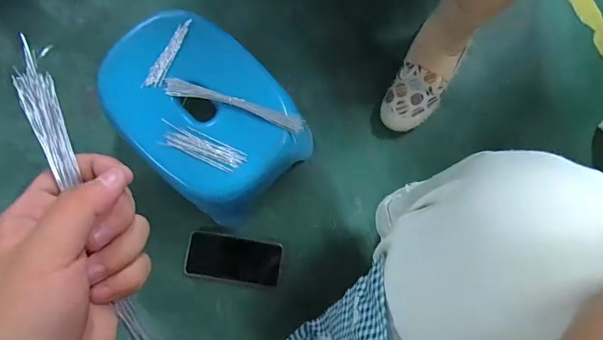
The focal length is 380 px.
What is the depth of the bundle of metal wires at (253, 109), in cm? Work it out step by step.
Opposite edges: (165, 84), (305, 126)
Real size ≈ 19.4 cm
Size in the image = √((305 − 165)² + (126 − 84)²) = 146 px
Depth = focal length × real size / size in the image = 380 × 19.4 / 146 = 50.5 cm
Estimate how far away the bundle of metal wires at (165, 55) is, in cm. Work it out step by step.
Opposite edges: (188, 19), (153, 86)
Real size ≈ 10.2 cm
Size in the image = √((188 − 153)² + (86 − 19)²) = 76 px
Depth = focal length × real size / size in the image = 380 × 10.2 / 76 = 51.0 cm
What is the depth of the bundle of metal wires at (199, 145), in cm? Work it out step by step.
Opposite edges: (162, 120), (247, 157)
Real size ≈ 12.3 cm
Size in the image = √((247 − 162)² + (157 − 120)²) = 93 px
Depth = focal length × real size / size in the image = 380 × 12.3 / 93 = 50.3 cm
